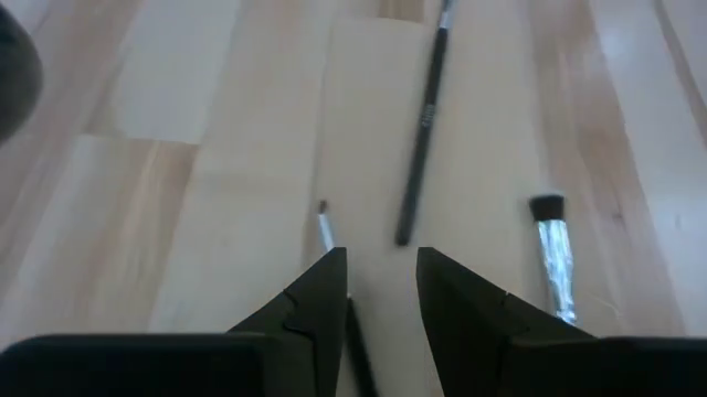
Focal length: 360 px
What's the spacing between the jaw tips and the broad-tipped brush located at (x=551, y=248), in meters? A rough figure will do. 0.06 meters
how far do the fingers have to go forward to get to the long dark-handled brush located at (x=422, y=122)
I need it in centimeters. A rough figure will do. 5 centimeters
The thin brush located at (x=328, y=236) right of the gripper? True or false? false
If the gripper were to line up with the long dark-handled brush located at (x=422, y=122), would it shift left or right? right
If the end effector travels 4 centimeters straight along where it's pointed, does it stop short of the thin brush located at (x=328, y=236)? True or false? false
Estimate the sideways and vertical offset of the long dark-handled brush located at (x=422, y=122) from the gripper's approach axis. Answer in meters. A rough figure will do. right by 0.02 meters, then up by 0.04 meters
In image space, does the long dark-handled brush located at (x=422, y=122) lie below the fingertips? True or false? false
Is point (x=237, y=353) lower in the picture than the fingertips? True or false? true
